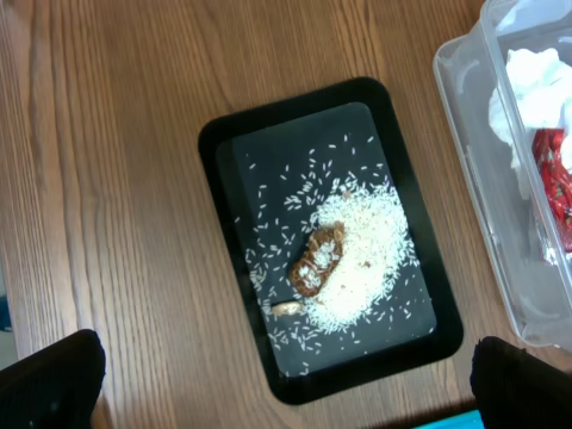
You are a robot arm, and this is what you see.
> From where this photo was taken, how far away is the surface at x=528, y=219?
A) 38.8 cm
B) 19.9 cm
C) 75.4 cm
A)
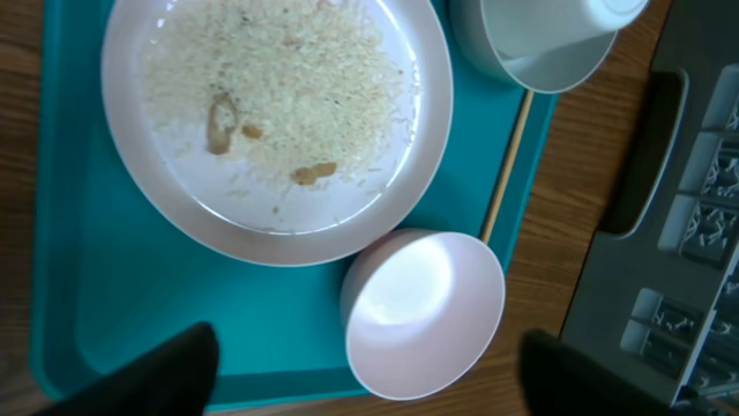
> From where this photo was taken, how far away is the surface at x=352, y=16?
A) 40.1 cm
B) 11.3 cm
C) 21.2 cm
D) 6.0 cm
C)
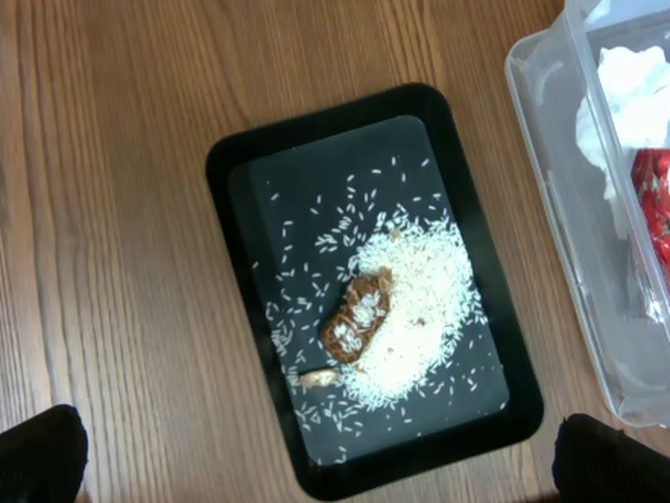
> From where this photo was taken, how far away is the surface at x=336, y=398?
A) 25.7 cm
B) 38.5 cm
C) 11.4 cm
D) 17.1 cm
B)
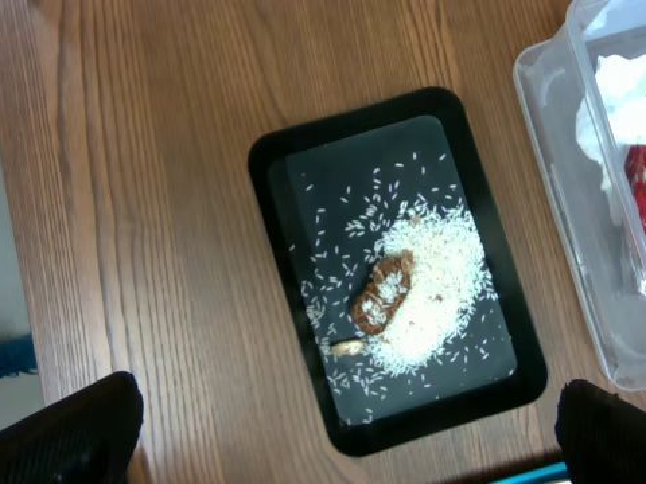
> From where this photo was taken, how far away is the surface at x=447, y=237?
A) 38.7 cm
B) 71.6 cm
A)
